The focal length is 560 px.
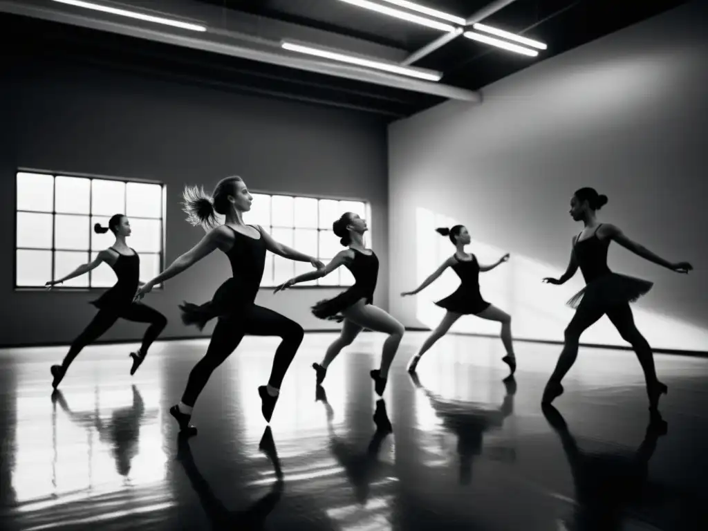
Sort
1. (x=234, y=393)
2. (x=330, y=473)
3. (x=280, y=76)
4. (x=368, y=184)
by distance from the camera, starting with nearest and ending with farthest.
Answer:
(x=330, y=473) < (x=234, y=393) < (x=280, y=76) < (x=368, y=184)

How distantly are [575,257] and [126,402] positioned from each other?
3.16 m

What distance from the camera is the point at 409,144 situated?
1196 cm

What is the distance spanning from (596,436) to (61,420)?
9.53 ft

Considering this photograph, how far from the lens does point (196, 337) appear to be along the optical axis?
10039 mm

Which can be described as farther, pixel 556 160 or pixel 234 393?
pixel 556 160

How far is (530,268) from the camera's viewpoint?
916 cm

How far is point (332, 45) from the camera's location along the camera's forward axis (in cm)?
876

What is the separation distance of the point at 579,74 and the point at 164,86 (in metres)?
6.87

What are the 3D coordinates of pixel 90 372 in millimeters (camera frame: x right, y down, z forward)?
(-2530, 1025, 5406)

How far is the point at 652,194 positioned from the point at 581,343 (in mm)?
2394

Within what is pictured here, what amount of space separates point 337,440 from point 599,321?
6551 mm

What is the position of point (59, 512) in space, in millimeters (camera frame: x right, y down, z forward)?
(-933, 784, 1787)

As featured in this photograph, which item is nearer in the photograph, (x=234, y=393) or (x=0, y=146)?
(x=234, y=393)

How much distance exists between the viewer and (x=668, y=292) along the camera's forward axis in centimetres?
738

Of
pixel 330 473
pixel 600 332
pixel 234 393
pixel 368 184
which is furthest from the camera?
pixel 368 184

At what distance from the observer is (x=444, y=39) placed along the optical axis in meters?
8.29

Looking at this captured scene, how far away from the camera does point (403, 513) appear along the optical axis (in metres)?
1.75

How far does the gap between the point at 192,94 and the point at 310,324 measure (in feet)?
15.9

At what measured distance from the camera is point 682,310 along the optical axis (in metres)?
7.23

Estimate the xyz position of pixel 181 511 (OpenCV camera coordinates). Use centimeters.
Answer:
(-55, 78, 179)

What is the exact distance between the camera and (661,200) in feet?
24.5
